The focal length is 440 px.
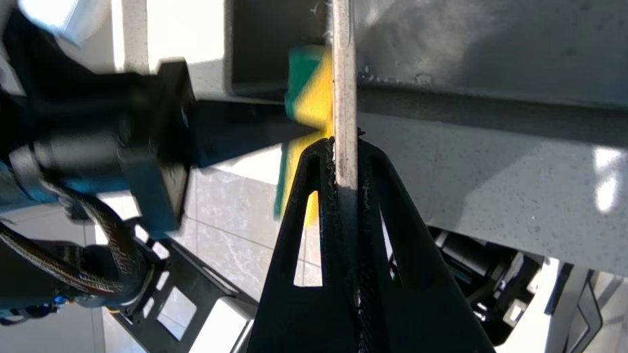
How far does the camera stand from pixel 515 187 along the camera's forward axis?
38.3 cm

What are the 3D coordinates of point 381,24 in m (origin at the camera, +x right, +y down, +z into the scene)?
(0.098, -0.225, 0.641)

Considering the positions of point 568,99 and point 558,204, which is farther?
point 568,99

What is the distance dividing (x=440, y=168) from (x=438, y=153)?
0.014m

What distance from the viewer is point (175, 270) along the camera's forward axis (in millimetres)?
635

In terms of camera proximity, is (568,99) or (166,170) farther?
(568,99)

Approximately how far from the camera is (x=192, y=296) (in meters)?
0.613

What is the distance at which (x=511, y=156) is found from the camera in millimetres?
381

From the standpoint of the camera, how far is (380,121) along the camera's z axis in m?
0.442

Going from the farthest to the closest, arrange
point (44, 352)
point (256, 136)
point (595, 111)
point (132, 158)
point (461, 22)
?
point (44, 352), point (461, 22), point (595, 111), point (256, 136), point (132, 158)

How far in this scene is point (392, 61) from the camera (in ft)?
2.087

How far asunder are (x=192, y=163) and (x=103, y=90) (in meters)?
0.058

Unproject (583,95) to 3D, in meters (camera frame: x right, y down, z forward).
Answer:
(0.313, -0.095, 0.513)

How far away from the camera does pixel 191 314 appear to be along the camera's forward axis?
1.998 feet

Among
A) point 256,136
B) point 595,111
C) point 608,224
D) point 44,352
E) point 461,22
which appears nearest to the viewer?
point 256,136

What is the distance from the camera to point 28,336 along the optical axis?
242.8 centimetres

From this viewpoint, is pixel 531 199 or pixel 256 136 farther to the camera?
pixel 531 199

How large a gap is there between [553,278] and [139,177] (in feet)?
3.071

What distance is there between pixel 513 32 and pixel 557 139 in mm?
236

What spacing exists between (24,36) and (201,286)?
1.536ft

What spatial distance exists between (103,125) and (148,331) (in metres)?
0.521

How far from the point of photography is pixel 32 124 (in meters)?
0.212

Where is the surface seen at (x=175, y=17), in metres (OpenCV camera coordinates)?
(-0.192, -0.221, 0.593)
